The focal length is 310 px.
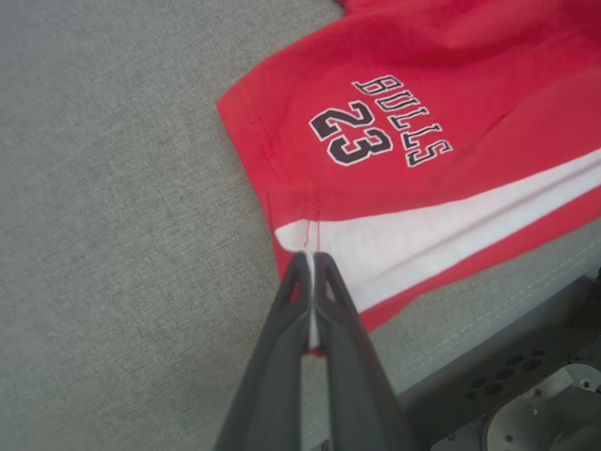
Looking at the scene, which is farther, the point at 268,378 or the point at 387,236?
the point at 387,236

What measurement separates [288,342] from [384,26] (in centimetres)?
15.6

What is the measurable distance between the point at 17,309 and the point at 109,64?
0.452ft

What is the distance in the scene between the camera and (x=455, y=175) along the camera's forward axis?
137mm

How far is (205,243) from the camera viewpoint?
0.521 ft

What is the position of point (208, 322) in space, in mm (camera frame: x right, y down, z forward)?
(-44, 47, 154)

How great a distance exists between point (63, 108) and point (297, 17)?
0.462 feet

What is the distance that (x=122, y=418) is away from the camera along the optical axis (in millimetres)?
149

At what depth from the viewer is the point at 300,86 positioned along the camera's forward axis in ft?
0.513

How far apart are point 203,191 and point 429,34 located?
0.142 metres

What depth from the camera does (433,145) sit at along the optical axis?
5.79 inches

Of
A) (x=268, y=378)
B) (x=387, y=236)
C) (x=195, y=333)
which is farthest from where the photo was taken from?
(x=195, y=333)

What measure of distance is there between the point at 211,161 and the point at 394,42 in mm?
114

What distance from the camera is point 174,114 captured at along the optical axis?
168 mm

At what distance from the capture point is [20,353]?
154 mm

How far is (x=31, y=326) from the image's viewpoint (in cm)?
15.6

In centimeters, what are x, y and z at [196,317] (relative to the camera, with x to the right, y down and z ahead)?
(-5.0, 4.5, 15.4)

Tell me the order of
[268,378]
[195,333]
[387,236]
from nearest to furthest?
[268,378], [387,236], [195,333]

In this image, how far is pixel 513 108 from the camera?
0.158m

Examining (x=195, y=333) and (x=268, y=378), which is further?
(x=195, y=333)

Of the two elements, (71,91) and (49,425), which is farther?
(71,91)

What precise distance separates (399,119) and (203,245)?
11.6cm

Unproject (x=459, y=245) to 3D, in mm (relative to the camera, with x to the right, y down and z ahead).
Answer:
(69, 9, 131)
